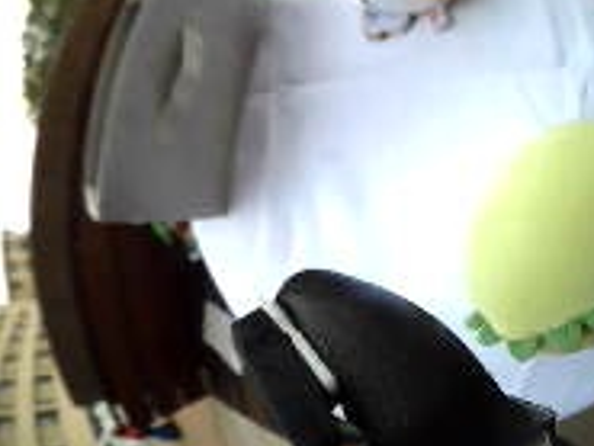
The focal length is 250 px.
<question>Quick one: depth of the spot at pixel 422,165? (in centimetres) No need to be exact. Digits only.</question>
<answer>16</answer>
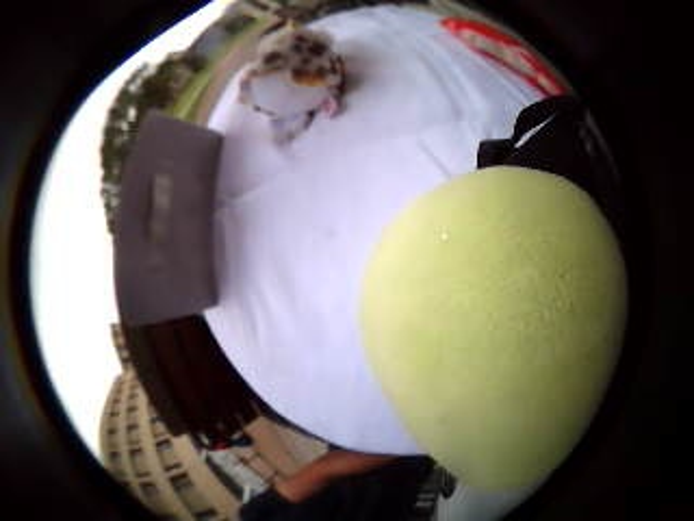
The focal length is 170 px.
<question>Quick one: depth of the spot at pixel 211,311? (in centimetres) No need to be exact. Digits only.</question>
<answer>26</answer>
